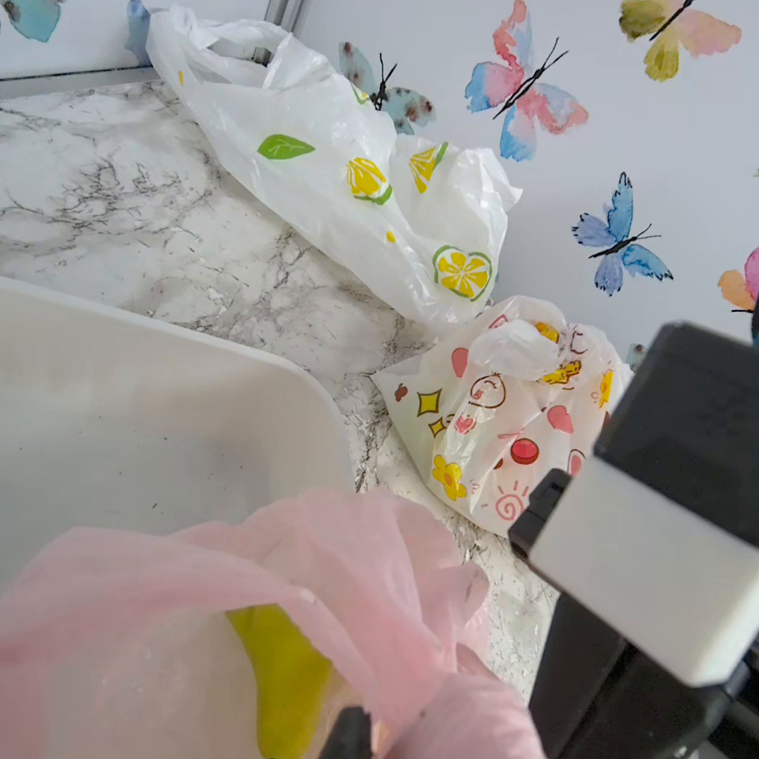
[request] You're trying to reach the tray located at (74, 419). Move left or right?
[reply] left
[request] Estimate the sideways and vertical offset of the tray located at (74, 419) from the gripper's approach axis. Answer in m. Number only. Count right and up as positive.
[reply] -0.205, -0.040
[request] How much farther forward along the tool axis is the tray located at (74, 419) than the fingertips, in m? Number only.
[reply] 0.219
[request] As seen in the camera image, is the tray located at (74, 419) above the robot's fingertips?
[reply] yes
